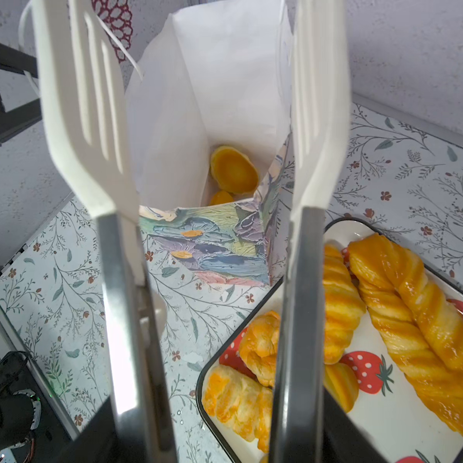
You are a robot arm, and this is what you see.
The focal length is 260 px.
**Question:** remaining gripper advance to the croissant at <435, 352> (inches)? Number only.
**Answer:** 5.9

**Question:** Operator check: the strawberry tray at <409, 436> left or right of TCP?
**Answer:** right

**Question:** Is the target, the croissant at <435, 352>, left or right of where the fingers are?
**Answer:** right

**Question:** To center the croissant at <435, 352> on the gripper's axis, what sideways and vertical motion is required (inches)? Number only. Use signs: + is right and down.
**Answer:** +10.4, +7.2

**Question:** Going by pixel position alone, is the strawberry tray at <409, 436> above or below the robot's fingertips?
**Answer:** below

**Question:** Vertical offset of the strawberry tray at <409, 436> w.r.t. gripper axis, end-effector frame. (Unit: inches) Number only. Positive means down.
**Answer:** +10.5

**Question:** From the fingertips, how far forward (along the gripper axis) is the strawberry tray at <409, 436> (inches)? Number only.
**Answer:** 4.2

